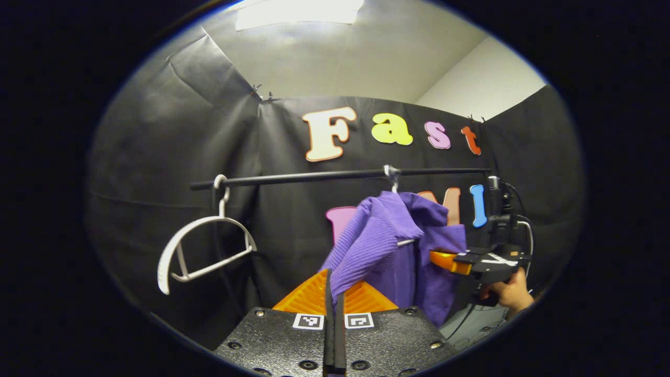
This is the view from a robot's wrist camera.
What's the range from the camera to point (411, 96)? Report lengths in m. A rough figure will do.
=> Approximately 1.84 m
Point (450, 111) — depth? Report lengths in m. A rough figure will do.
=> Approximately 1.39 m
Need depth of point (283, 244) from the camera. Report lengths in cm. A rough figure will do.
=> Approximately 60 cm
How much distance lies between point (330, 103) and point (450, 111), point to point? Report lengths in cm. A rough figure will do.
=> Approximately 160 cm
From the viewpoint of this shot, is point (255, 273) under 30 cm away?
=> No
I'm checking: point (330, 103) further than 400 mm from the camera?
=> Yes
